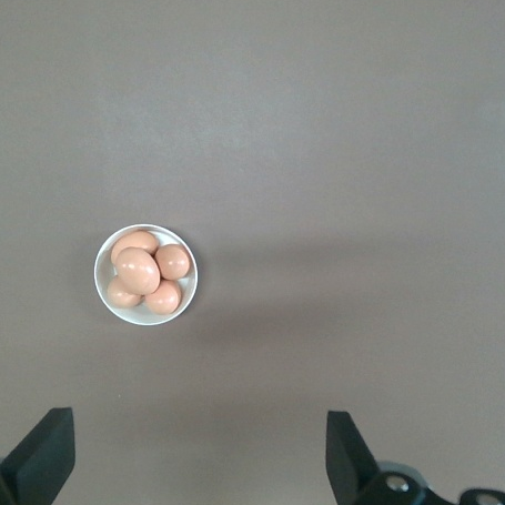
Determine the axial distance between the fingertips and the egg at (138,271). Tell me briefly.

About 31.8 cm.

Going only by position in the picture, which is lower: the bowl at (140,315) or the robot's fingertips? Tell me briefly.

The robot's fingertips are lower in the picture.

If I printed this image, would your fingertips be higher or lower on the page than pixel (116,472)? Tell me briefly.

In the image, the fingertips appear higher than pixel (116,472).

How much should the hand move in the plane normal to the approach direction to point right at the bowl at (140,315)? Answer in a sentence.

Move the gripper 9.7 cm left and 4.1 cm down.

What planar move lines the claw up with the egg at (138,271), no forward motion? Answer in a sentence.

Jog 9.2 cm left and 1.6 cm up.

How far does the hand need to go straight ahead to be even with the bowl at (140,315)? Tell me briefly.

34.6 cm from the fingertips.

